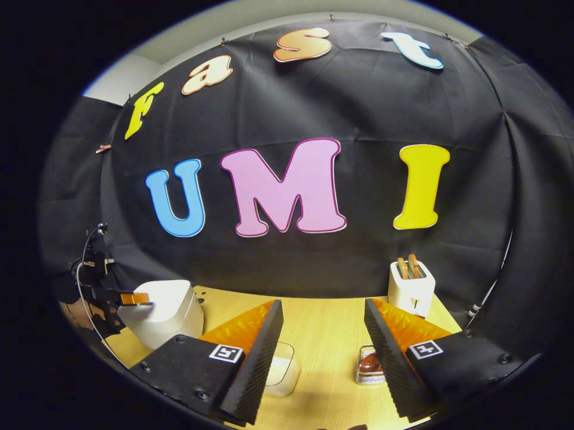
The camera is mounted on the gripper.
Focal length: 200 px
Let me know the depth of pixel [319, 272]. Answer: 25.2 inches
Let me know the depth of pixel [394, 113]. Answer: 16.2 inches
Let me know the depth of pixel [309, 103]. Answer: 18.6 inches
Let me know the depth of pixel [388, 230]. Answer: 21.0 inches
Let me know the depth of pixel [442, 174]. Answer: 16.7 inches
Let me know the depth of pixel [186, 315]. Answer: 16.7 inches
